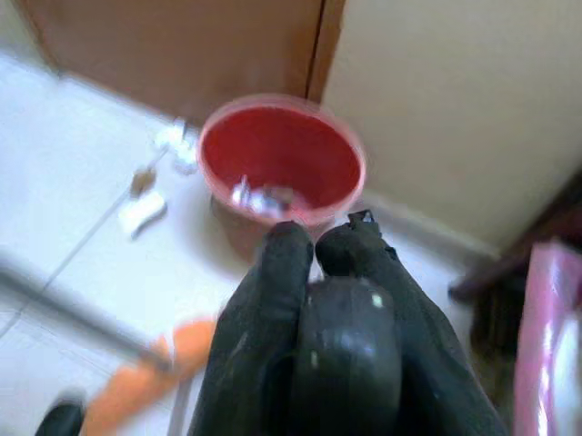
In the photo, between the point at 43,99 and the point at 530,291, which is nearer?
the point at 530,291

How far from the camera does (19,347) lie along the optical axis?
2.326 ft

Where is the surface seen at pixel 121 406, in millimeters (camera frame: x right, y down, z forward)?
(-296, 342, 642)

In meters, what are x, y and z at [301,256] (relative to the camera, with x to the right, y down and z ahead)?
(0.002, 0.009, 0.074)

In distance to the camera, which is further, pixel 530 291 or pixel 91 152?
pixel 91 152

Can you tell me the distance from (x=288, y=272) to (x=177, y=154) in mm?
949

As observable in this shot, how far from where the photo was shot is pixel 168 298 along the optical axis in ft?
2.585

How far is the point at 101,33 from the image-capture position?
2.867ft

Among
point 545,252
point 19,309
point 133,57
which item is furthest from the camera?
point 133,57

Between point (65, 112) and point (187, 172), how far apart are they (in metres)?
0.396

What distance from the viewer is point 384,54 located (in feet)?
2.006

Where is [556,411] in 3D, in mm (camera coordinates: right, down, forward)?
(305, 230, 421)

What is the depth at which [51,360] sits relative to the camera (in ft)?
2.283

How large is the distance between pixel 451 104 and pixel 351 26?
21.3cm

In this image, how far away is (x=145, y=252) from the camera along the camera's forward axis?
0.840 metres

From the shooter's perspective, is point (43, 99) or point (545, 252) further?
point (43, 99)

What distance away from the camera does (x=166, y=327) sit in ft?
2.455

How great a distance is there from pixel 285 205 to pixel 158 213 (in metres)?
0.308

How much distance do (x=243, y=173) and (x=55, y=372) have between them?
0.537 meters

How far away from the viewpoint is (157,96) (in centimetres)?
96.2

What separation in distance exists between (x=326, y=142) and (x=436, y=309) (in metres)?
0.704

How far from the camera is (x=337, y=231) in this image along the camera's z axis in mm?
93

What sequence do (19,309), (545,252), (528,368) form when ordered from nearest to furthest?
(528,368) < (545,252) < (19,309)
